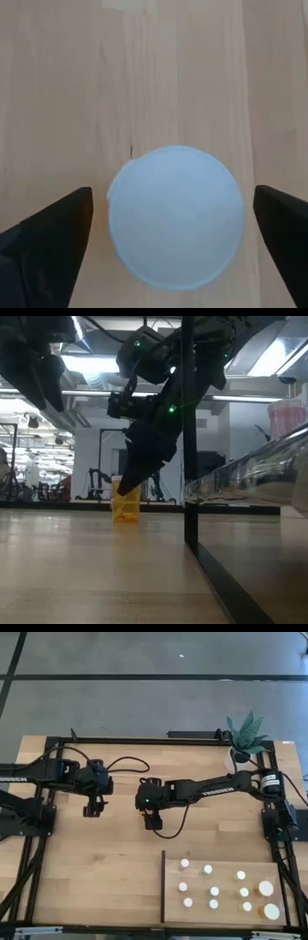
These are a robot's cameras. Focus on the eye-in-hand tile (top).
gripper aperture needed for the orange medicine bottle near [175, 217]? I need it in m. Format: JSON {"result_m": 0.043}
What depth does the camera see the orange medicine bottle near [175, 217] at? I need it in m. Format: JSON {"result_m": 0.088}
